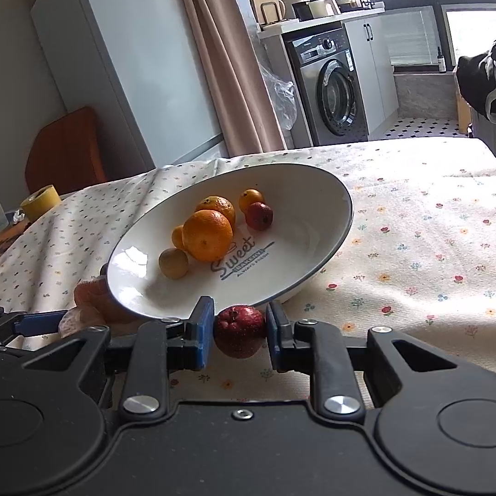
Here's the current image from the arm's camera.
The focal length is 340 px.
[request] Is the small red fruit at <259, 216> more than 4.7 cm wide? (yes/no)
[reply] no
[request] How far should the white bowl at <264, 265> move left/right, up/down and forward/back, in the camera's frame, to reach where the small red fruit at <259, 216> is?
[reply] left by 0.2 cm; up by 3.9 cm; forward by 3.5 cm
